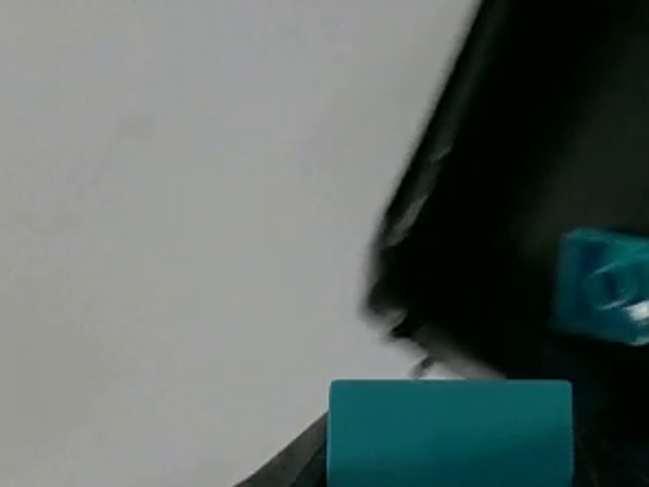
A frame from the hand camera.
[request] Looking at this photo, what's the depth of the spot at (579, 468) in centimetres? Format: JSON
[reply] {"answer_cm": 10.8}
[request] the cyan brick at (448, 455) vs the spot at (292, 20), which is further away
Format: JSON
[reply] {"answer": "spot at (292, 20)"}
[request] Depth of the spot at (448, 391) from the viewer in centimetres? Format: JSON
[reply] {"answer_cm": 11.6}
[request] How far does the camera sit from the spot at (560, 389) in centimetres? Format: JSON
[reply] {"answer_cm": 11.3}
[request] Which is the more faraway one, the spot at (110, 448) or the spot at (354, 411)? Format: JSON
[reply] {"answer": "spot at (110, 448)"}
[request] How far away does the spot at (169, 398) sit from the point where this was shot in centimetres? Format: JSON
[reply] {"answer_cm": 42.0}
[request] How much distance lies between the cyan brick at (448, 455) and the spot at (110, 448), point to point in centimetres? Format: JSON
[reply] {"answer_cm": 36.2}
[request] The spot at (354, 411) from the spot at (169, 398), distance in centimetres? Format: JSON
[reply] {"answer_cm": 31.5}
